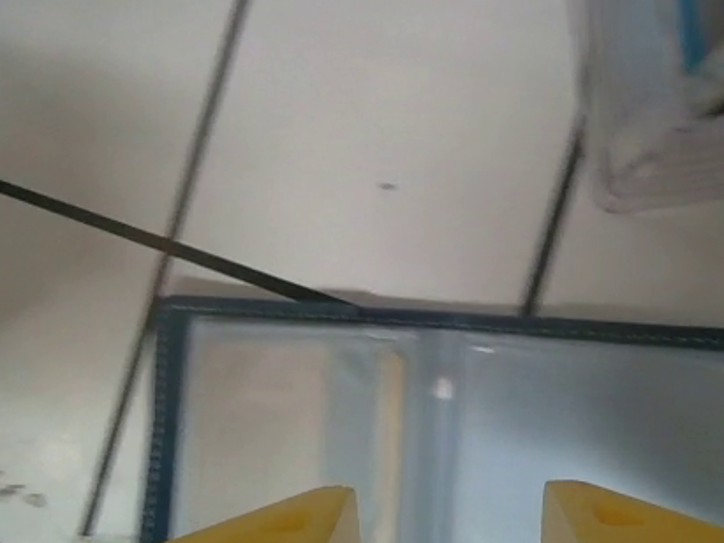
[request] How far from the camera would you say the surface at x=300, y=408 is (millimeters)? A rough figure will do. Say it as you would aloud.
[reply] One hundred seventy-five millimetres
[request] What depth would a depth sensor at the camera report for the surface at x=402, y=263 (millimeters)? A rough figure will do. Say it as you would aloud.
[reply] One hundred sixty-six millimetres
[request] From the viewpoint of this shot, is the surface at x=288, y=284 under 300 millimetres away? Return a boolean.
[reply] True
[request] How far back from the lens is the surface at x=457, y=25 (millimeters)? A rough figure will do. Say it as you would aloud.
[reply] One hundred sixty-four millimetres
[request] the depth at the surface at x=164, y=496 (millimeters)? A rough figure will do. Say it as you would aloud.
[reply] One hundred ninety millimetres
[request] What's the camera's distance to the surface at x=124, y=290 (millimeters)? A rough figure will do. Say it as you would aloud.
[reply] Two hundred two millimetres
